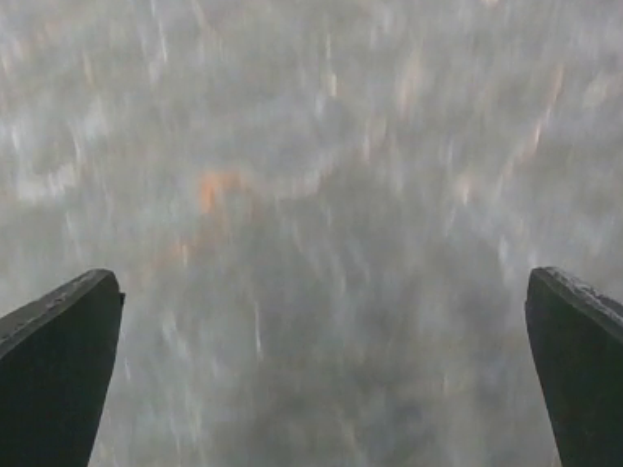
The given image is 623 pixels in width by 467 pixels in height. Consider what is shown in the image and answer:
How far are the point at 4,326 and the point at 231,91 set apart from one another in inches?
6.23

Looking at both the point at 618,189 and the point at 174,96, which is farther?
the point at 174,96

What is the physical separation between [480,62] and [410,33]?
2.8 cm

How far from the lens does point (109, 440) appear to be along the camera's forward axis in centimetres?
20.7

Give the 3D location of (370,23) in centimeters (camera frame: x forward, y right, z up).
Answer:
(26.0, 2.2, 7.9)

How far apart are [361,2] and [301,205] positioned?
0.291 ft

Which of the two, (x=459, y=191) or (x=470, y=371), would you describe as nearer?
(x=470, y=371)

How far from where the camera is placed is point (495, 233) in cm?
22.3

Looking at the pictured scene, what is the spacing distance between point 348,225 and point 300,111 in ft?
0.156

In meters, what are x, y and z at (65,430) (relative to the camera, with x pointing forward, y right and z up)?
(0.122, -0.042, -0.033)

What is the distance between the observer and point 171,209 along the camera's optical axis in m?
0.236

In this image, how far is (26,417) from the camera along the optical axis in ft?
0.348

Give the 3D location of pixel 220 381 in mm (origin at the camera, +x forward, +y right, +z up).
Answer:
(211, -27, -44)

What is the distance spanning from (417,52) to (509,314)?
10.2cm

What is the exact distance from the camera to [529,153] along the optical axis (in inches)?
9.18

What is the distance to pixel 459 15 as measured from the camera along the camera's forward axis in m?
0.259

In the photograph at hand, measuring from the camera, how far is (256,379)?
21.1cm

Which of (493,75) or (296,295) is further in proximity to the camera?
(493,75)

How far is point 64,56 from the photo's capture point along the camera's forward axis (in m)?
0.266

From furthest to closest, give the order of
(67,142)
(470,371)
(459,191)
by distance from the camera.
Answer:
(67,142), (459,191), (470,371)

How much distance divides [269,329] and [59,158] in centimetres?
9.9

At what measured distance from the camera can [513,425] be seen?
19.9 cm

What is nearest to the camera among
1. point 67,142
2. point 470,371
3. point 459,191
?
point 470,371
